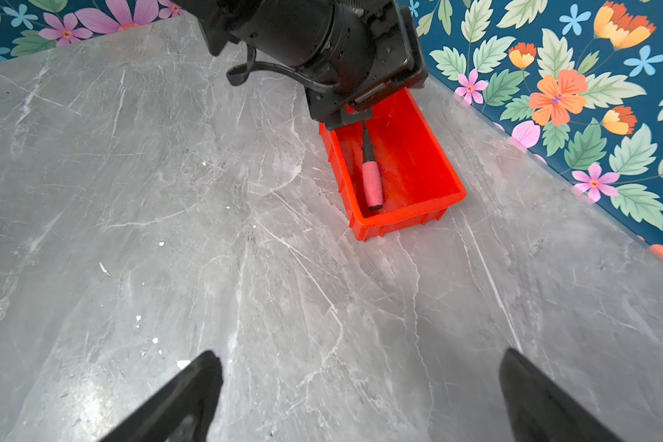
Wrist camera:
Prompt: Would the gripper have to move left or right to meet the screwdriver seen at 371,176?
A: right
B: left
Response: A: right

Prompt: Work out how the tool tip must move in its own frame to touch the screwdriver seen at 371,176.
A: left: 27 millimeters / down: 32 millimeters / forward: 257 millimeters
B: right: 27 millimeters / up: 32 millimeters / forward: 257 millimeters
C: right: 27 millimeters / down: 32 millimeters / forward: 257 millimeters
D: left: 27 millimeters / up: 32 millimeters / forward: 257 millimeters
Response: C: right: 27 millimeters / down: 32 millimeters / forward: 257 millimeters

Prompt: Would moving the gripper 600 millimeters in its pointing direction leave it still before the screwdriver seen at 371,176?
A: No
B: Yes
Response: A: No

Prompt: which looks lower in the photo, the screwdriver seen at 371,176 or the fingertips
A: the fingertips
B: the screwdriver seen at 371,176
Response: A: the fingertips

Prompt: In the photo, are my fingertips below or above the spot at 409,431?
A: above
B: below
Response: A: above

